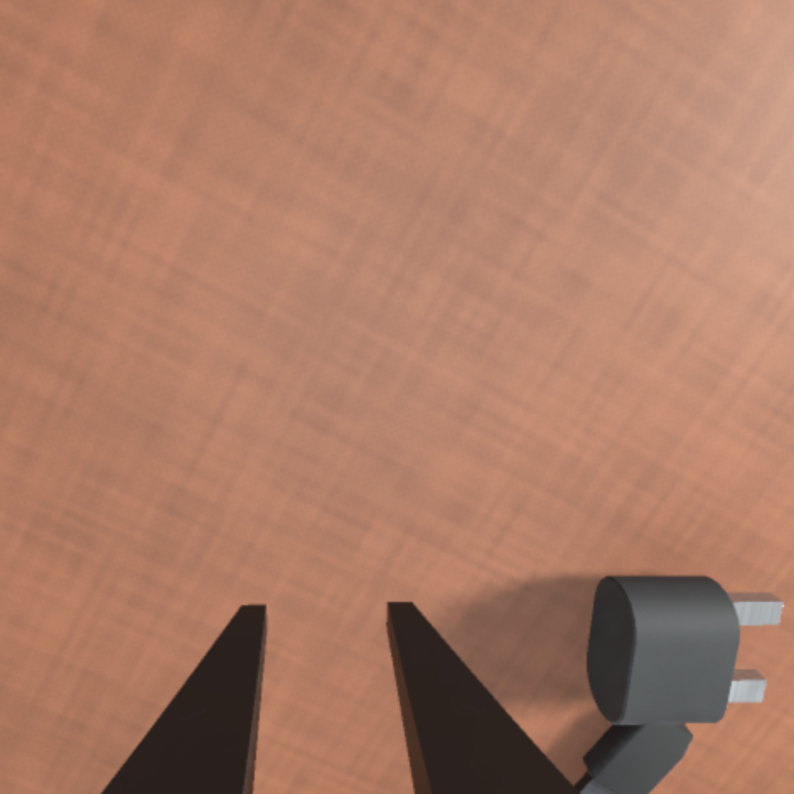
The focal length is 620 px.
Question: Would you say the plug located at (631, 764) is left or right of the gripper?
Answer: right

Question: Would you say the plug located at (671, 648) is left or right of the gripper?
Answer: right

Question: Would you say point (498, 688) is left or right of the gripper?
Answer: right

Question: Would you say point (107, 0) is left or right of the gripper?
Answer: left

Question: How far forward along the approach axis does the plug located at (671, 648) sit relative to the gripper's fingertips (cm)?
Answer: 2.4 cm

